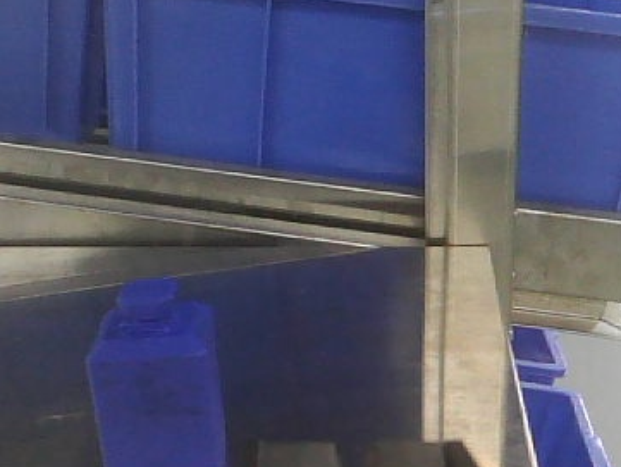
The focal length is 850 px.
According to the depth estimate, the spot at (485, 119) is 56 cm from the camera.
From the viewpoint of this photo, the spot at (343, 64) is 64 cm away.
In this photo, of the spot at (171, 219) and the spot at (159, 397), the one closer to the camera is the spot at (159, 397).
